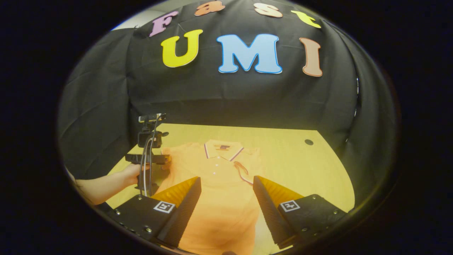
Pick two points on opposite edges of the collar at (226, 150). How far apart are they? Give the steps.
True span ≈ 15.0 cm
Edges: (205, 148), (239, 152)
Apparent span = √((239 - 205)² + (152 - 148)²) = 34 px
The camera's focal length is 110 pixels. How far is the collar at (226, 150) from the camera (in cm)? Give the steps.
Depth = focal length · true span / apparent span = 110 · 15.0 / 34 = 48.5 cm
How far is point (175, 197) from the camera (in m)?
0.088
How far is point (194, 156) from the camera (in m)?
0.433
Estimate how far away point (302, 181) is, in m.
0.296
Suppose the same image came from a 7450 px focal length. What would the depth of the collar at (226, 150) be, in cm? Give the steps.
Depth = focal length · true span / apparent span = 7450 · 15.0 / 34 = 3286.8 cm
